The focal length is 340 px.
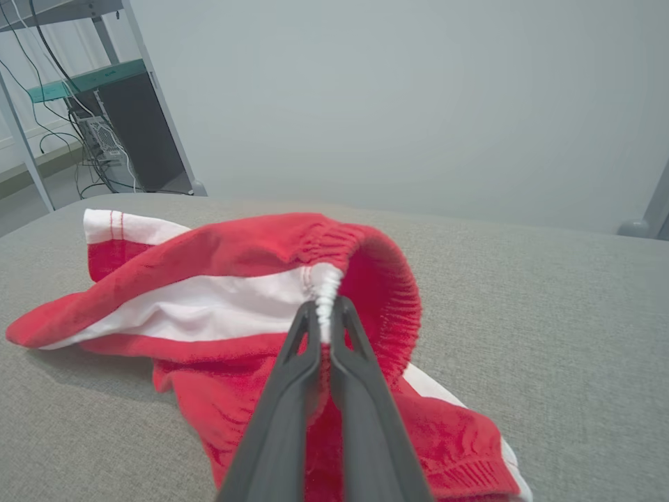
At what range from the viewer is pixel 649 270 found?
276mm

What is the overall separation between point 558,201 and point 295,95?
497 mm

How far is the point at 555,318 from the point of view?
9.33 inches

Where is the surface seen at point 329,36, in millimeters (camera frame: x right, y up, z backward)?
(-8, 357, -566)

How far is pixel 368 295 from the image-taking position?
123mm

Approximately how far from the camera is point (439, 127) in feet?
1.911

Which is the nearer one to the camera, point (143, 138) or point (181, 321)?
point (181, 321)

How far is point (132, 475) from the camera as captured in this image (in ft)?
0.579

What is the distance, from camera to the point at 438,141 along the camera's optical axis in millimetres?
597

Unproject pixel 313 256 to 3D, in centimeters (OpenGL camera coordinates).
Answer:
(-0.7, -0.2, -10.6)

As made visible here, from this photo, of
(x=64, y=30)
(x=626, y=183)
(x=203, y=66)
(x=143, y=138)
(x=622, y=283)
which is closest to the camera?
(x=622, y=283)

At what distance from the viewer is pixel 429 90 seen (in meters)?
0.556

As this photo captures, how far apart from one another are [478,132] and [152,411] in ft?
1.887

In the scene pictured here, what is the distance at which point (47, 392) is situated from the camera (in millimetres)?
227

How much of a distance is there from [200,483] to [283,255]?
14.0cm

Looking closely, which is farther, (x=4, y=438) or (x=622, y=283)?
(x=622, y=283)

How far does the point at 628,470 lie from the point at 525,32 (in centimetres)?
52.1

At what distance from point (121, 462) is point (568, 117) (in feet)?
2.105

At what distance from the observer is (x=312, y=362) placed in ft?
0.249

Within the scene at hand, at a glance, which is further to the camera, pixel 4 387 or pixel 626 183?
pixel 626 183

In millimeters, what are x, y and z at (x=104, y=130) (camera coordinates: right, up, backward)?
(-837, 439, -1201)

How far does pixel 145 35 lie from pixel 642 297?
0.908 metres

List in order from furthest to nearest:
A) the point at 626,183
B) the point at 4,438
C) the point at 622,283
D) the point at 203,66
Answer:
the point at 203,66, the point at 626,183, the point at 622,283, the point at 4,438
